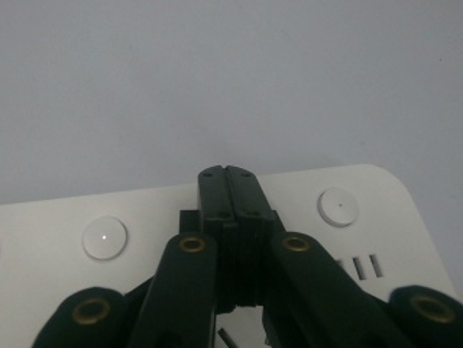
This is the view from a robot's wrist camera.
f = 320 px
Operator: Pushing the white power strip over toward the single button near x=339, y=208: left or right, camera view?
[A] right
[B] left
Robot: A
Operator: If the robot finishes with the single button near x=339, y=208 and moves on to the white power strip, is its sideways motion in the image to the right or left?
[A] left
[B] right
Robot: A
